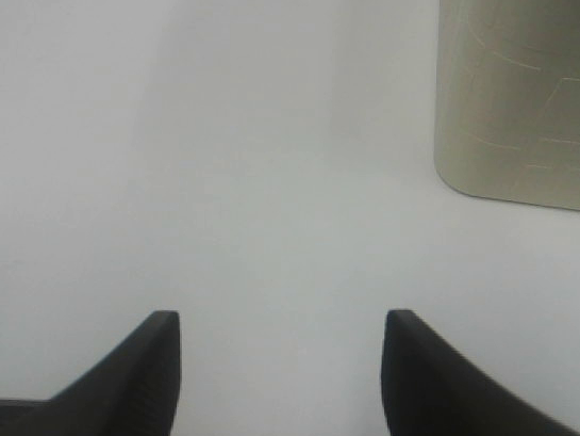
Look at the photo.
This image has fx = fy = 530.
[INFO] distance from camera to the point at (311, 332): 0.32 metres
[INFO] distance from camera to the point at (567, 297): 0.34 metres
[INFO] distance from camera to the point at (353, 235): 0.35 metres
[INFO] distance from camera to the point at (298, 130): 0.40 metres
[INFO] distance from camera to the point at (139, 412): 0.09 metres
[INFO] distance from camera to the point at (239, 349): 0.32 metres
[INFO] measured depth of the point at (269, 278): 0.34 metres
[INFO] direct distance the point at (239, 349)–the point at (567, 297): 0.20 metres
